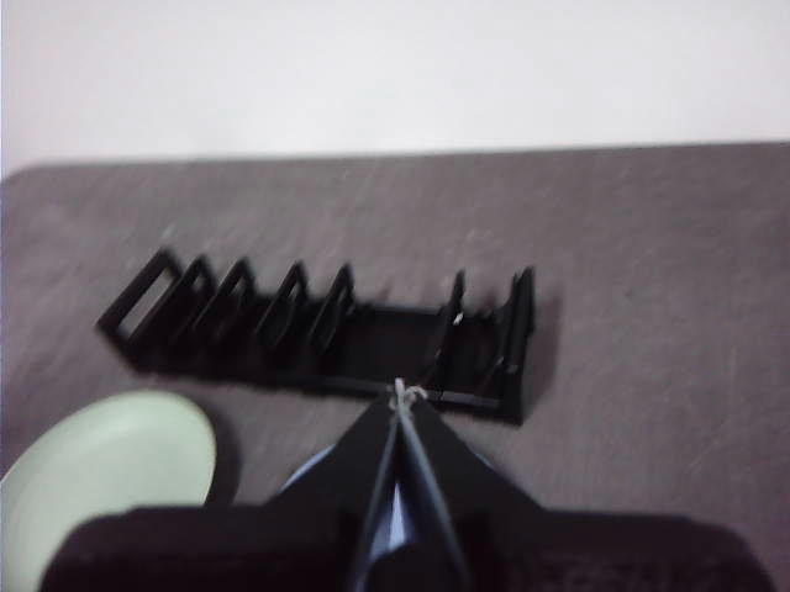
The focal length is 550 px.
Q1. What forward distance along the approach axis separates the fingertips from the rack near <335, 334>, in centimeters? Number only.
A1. 39

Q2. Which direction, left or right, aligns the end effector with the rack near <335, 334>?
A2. left

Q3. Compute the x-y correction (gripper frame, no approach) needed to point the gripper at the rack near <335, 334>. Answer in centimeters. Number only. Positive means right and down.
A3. [-7, 17]

